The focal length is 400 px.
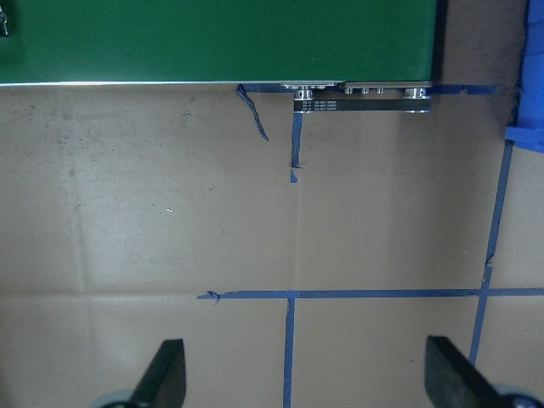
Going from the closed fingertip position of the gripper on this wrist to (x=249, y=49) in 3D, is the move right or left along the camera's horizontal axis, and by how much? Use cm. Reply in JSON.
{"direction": "left", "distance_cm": 3.3}

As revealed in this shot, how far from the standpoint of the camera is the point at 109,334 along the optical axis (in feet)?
1.587

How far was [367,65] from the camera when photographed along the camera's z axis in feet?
1.140

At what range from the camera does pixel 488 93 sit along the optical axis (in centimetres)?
42.6

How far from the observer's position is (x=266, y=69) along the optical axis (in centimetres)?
34.5

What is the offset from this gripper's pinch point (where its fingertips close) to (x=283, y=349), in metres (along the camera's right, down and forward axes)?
(0.000, 0.125, 0.336)

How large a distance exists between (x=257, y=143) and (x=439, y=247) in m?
0.247

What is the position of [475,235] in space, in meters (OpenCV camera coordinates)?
(0.239, 0.038, 0.467)

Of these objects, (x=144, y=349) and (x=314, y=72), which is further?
(x=144, y=349)

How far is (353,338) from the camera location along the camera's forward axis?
49.6 centimetres

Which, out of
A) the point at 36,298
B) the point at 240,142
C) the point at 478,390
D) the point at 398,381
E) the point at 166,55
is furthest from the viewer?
the point at 398,381

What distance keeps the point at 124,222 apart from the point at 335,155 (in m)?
0.249

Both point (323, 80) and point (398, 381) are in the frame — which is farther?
point (398, 381)

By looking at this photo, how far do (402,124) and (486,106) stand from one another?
9.3 cm

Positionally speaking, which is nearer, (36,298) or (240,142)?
(240,142)

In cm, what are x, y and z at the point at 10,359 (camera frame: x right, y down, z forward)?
(-32.7, 19.3, 48.8)

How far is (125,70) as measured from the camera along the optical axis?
340 mm

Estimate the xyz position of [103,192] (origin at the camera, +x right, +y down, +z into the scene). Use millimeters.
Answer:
(-189, -13, 439)

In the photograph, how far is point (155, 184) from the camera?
439mm

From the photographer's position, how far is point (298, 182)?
0.444 metres

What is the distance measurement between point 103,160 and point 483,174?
0.424 metres

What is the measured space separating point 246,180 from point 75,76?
0.193m

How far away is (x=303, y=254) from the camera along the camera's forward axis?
465 millimetres

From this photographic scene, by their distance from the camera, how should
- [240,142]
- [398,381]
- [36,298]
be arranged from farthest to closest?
[398,381], [36,298], [240,142]

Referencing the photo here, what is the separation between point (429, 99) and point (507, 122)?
0.463 ft

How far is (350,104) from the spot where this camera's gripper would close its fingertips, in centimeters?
26.2

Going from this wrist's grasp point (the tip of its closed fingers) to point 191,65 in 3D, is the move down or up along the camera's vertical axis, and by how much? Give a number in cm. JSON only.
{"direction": "up", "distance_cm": 17.8}
